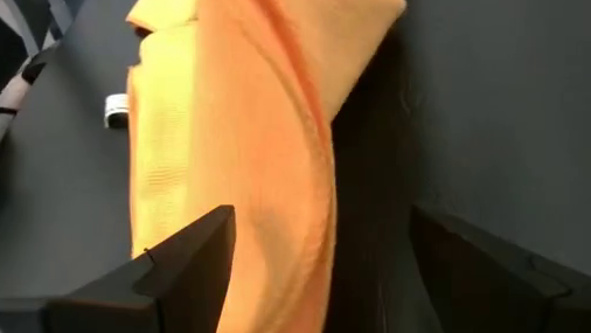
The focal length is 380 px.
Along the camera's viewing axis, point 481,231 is 3.4 inches out.
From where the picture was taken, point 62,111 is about 11.9 inches away.
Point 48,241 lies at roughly 8.9 inches from the camera.
